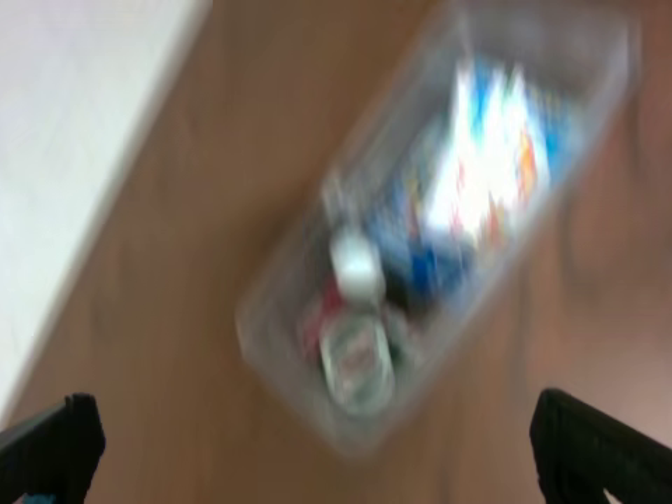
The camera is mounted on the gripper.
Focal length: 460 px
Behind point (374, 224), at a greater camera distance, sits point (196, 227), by 13.7 cm.
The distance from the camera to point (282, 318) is 39.0 cm.
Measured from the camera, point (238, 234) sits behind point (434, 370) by 12.3 cm.
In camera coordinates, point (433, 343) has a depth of 38.8 cm.
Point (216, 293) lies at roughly 50.2 cm from the camera.
